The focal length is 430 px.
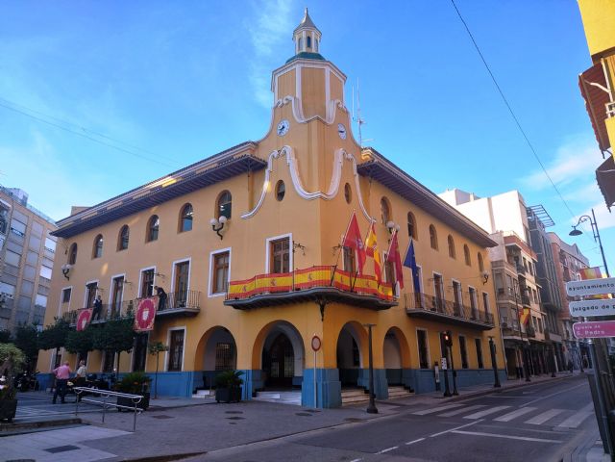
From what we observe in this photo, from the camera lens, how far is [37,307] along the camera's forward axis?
5453 cm

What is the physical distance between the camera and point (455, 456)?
8.81 meters

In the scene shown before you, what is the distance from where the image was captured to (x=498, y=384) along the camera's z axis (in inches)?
1082

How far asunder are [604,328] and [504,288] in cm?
3541

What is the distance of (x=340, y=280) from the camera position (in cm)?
1809

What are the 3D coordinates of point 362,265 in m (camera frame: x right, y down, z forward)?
(2.48, 1.53, 19.31)

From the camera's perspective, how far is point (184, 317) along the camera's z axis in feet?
76.2

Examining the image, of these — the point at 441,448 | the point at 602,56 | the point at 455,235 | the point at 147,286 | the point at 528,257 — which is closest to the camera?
the point at 441,448

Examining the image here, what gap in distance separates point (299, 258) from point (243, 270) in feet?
11.9

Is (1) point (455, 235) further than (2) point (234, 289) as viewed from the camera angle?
Yes

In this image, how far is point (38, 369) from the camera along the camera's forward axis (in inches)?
1235

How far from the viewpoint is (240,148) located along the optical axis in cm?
2356

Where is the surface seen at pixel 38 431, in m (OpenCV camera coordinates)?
(-6.85, 5.11, 10.97)

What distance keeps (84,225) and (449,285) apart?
1053 inches

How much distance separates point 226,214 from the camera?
2383 cm

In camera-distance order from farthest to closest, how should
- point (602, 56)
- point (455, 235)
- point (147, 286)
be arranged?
point (455, 235) > point (147, 286) > point (602, 56)

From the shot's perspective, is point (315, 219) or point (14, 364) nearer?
point (14, 364)

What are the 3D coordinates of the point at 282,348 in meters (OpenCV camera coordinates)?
(-1.34, 6.45, 23.58)

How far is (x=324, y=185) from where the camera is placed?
2047 cm

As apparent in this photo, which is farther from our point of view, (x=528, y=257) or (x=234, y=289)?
(x=528, y=257)

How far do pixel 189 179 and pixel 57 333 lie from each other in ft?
43.7

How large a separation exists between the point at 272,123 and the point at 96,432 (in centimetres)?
1662

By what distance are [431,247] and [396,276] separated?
8.35 meters
